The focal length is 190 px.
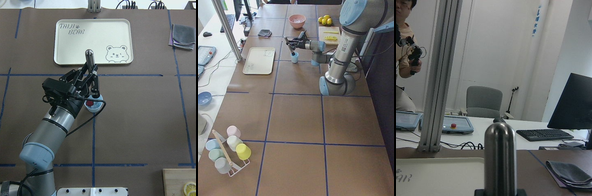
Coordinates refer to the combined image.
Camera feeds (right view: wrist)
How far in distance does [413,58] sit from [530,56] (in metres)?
1.767

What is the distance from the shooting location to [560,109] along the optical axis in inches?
40.47

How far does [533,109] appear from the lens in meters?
2.605

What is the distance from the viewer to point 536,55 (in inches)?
102.46

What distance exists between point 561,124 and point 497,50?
6.112 feet

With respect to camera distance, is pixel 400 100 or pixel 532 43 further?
pixel 532 43

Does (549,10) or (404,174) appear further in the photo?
(549,10)

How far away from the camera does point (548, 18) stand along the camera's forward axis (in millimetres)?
2459

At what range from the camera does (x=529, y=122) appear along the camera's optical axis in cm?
161.4

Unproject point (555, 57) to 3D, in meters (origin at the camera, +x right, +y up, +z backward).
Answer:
(0.741, 0.483, -2.312)

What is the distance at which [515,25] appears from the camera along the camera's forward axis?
2726 mm

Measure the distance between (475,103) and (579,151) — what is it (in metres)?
1.444

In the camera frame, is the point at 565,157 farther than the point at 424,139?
Yes

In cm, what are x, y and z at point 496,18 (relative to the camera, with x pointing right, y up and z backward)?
(3.0, 108.5, -259.0)

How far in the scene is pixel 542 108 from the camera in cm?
246.0

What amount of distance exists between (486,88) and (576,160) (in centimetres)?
153.1

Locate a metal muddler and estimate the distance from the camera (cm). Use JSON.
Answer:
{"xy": [499, 156], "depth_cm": 12.5}

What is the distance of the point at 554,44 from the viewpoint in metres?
2.344
